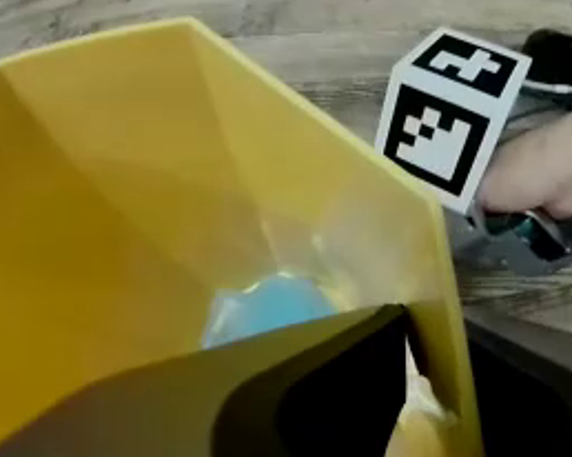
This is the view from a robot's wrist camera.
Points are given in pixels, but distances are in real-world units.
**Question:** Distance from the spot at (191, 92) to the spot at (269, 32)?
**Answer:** 411 millimeters

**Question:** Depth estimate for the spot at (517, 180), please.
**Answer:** 154 millimeters

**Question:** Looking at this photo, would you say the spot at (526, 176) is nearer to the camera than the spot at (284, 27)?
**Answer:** yes

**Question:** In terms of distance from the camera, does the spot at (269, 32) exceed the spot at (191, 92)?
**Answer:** yes

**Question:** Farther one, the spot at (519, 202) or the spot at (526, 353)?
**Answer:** the spot at (519, 202)

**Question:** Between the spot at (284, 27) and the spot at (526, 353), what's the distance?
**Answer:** 544 millimeters

